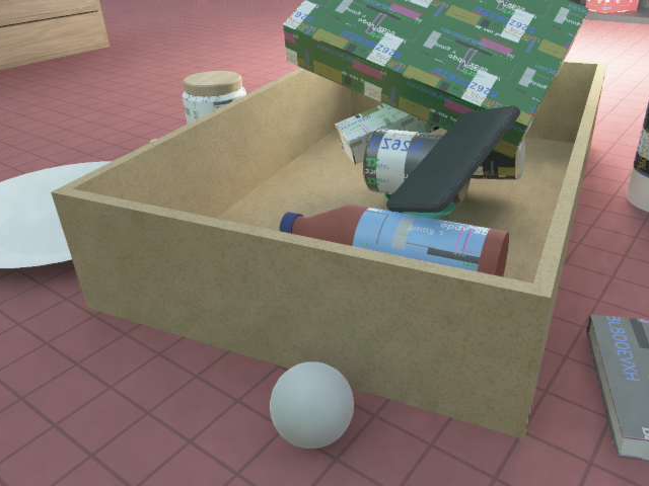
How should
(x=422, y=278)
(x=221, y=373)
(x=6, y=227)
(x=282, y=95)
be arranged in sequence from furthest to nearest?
(x=282, y=95) → (x=6, y=227) → (x=221, y=373) → (x=422, y=278)

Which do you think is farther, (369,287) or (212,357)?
(212,357)

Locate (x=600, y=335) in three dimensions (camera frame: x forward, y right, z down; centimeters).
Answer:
(44.9, 22.0, 7.4)

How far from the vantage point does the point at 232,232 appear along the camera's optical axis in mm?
419

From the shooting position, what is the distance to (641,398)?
39.1cm

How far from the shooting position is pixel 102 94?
1186mm

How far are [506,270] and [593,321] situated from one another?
11.3 centimetres

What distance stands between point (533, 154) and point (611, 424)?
502mm

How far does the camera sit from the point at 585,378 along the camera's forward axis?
43.7 cm

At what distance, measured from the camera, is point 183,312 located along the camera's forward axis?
0.490 metres

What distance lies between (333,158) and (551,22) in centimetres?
33.6

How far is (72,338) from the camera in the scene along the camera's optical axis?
20.16 inches

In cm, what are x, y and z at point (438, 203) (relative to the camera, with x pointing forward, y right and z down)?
(48.6, 9.7, -3.4)

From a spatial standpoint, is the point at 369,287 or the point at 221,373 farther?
the point at 221,373

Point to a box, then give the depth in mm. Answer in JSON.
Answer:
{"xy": [439, 54], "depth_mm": 624}

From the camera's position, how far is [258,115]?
0.730 metres

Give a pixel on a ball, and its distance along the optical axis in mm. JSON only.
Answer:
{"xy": [311, 405], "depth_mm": 364}

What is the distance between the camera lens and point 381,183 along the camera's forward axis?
647 mm

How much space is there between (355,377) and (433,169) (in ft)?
0.701
